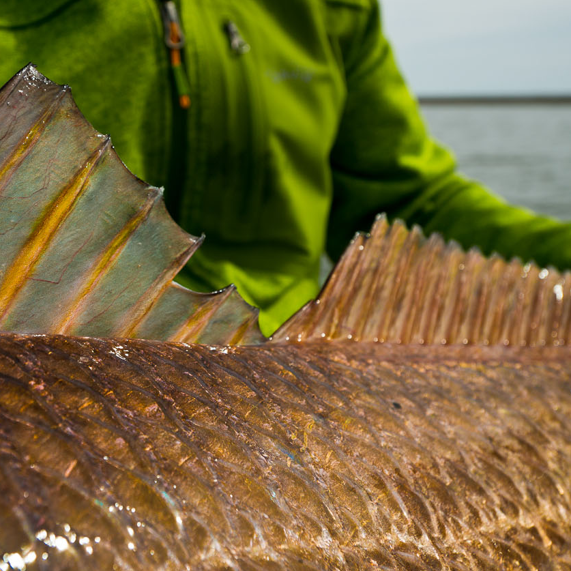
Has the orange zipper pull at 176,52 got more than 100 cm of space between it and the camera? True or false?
false
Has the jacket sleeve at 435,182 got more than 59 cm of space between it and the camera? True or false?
true
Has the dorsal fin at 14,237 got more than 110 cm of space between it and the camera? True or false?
false
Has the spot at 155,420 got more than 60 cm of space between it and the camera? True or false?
false
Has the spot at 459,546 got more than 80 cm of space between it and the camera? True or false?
false
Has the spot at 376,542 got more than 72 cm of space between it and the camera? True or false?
false
